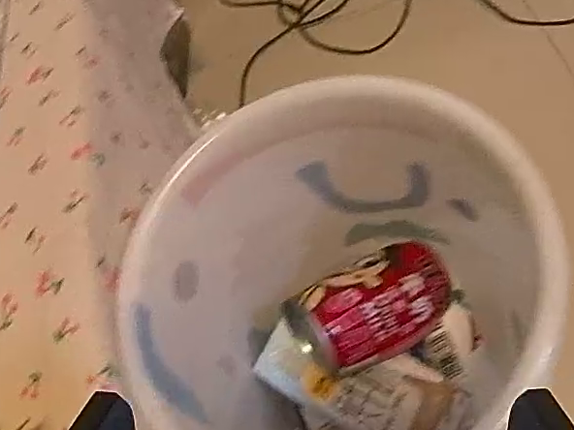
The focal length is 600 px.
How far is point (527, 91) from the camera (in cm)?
59.4
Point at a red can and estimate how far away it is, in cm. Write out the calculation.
Location: (369, 312)
Opposite edges: (309, 346), (446, 269)
Apparent size = √((446 − 309)² + (346 − 269)²) = 157 px
Real size ≈ 8.5 cm
Depth = focal length × real size / apparent size = 600 × 8.5 / 157 = 32.5 cm
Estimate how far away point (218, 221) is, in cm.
29.8
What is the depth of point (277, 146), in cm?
28.9
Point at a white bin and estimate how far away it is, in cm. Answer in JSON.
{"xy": [321, 171], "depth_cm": 31.6}
